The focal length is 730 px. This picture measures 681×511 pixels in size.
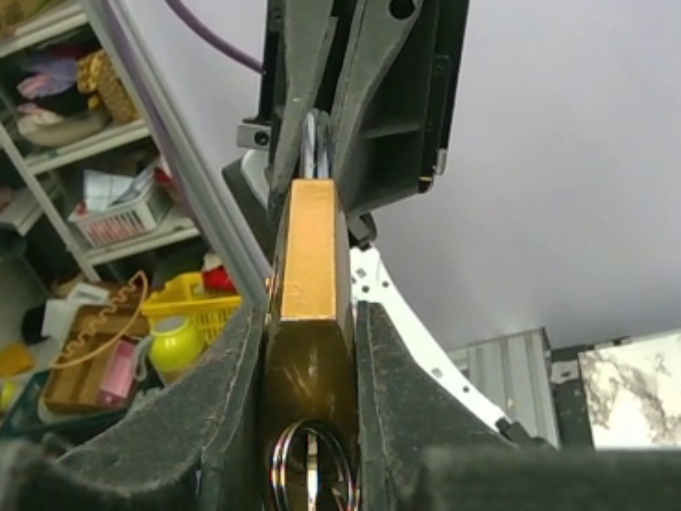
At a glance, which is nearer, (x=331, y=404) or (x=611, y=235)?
(x=331, y=404)

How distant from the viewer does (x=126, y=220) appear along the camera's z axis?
242.2cm

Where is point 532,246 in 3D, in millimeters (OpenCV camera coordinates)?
(215, -11, 808)

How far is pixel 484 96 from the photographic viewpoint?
0.718m

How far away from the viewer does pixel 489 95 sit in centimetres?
71.6

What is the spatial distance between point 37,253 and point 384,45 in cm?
278.9

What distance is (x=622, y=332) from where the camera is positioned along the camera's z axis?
0.855 meters

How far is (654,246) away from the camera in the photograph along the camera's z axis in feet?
2.574

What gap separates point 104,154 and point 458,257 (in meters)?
1.878

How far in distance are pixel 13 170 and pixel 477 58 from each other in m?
2.343

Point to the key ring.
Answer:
(307, 506)

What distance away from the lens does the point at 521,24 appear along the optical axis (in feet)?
2.206

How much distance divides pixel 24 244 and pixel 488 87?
226.3 centimetres

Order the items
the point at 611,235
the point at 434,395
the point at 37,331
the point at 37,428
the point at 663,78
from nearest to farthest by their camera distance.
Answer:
the point at 434,395 < the point at 663,78 < the point at 611,235 < the point at 37,428 < the point at 37,331

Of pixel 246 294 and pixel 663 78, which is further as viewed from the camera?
pixel 246 294

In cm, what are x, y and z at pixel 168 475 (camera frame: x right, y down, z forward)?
(-1.5, 2.0, 6.6)

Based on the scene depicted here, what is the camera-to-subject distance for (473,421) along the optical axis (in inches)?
3.40

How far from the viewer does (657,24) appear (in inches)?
25.74
